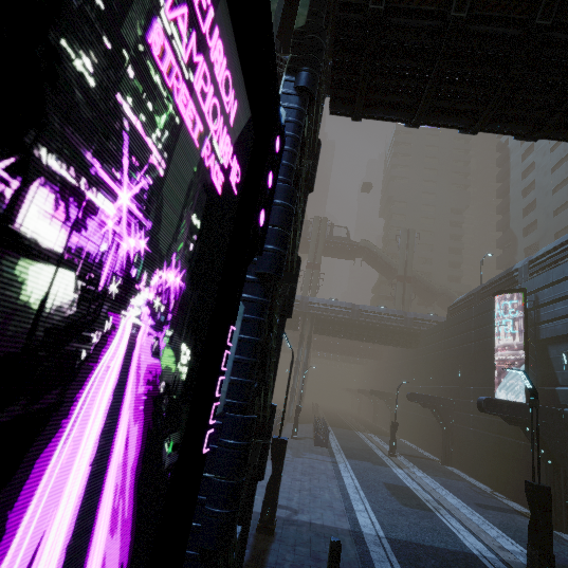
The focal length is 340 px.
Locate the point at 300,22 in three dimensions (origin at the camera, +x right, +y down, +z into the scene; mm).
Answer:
(296, -4271, 5535)

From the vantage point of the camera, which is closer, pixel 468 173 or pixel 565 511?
pixel 565 511

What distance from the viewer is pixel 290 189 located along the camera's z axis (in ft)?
15.2

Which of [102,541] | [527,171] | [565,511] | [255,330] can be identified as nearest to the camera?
[102,541]

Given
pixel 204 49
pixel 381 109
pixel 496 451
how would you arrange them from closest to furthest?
pixel 204 49 < pixel 381 109 < pixel 496 451

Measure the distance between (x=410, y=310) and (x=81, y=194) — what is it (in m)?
66.3

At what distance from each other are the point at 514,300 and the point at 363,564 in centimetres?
1783

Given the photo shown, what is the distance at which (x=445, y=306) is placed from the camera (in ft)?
176

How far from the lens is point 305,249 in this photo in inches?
2281

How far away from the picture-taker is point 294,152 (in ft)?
16.1

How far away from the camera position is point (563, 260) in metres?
16.6

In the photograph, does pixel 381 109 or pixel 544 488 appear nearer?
pixel 381 109

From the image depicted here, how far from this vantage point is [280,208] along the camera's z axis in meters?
4.53

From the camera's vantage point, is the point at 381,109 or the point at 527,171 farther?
the point at 527,171

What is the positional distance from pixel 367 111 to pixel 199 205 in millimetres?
7260

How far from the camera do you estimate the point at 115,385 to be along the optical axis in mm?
1115

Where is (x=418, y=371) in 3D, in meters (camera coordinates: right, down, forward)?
(15.13, 9.83, 37.01)

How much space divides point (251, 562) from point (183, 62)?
998 centimetres

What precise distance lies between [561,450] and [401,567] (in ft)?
34.7

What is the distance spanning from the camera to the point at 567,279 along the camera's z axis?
1587cm

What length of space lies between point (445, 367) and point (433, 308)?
29.2m

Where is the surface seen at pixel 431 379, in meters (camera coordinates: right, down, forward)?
(14.66, 9.44, 32.72)

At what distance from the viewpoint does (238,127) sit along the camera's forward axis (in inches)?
76.4
